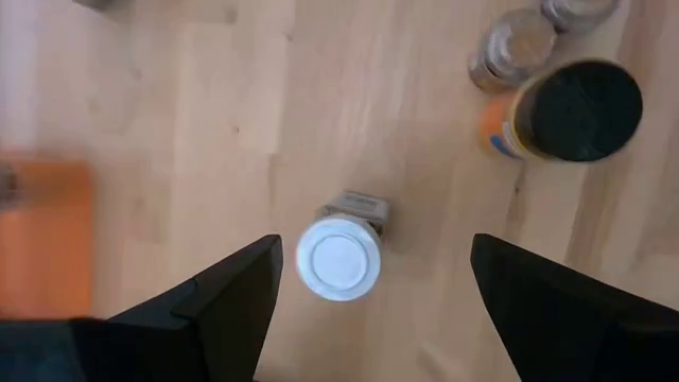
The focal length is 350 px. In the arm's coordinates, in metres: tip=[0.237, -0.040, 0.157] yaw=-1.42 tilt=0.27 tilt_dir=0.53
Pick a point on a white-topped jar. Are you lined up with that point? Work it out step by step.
White-topped jar: at (337, 258)
Spot straight below the gripper: (377, 203)
Gap right in the image ≈ -0.019 m
Gap up in the image ≈ -0.020 m
Image right, in the arm's axes = (cos(yaw), sin(yaw)) = (cos(-1.42), sin(-1.42)) = (0.150, -0.989)
Image up, in the arm's axes = (-sin(yaw), cos(yaw)) = (0.989, 0.150)
Move = gap right × image right + gap up × image up = -0.019 × (0.150, -0.989) + (-0.020) × (0.989, 0.150) = (-0.023, 0.016) m
Target = tip + move = (0.237, -0.040) + (-0.023, 0.016) = (0.214, -0.024) m
Distance to move = √((-0.023)² + 0.016²) = 0.028 m
Lined up (within 0.02 m)? 0.028 ≥ 0.02, so no
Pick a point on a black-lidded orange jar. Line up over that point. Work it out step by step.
Black-lidded orange jar: at (578, 106)
Spot straight below the gripper: (377, 203)
Gap right in the image ≈ 0.087 m
Gap up in the image ≈ 0.052 m
Image right, in the arm's axes = (cos(yaw), sin(yaw)) = (cos(-1.42), sin(-1.42)) = (0.150, -0.989)
Image up, in the arm's axes = (-sin(yaw), cos(yaw)) = (0.989, 0.150)
Move = gap right × image right + gap up × image up = 0.087 × (0.150, -0.989) + 0.052 × (0.989, 0.150) = (0.064, -0.078) m
Target = tip + move = (0.237, -0.040) + (0.064, -0.078) = (0.301, -0.118) m
Distance to move = √(0.064² + (-0.078)²) = 0.101 m
Already lined up (within 0.02 m)? 0.101 ≥ 0.02, so no
